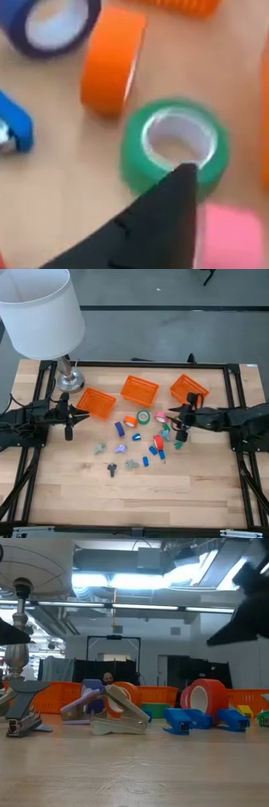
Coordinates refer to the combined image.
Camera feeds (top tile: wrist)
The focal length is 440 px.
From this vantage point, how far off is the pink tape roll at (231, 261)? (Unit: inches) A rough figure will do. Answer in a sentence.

Measured from the camera, the pink tape roll at (231, 261) is 7in away.

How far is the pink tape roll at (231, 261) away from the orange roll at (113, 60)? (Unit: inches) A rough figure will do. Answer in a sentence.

The straight-line distance between the pink tape roll at (231, 261) and the orange roll at (113, 60) is 5in.

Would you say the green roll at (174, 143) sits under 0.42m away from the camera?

Yes.

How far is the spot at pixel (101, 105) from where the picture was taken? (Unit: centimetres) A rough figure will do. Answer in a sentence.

The distance between the lens and the spot at pixel (101, 105) is 26cm.

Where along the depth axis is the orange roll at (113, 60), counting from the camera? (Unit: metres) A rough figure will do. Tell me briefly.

The orange roll at (113, 60) is at a depth of 0.24m.

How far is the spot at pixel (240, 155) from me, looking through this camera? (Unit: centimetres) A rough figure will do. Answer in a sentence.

The range from the camera to the spot at pixel (240, 155) is 28cm.

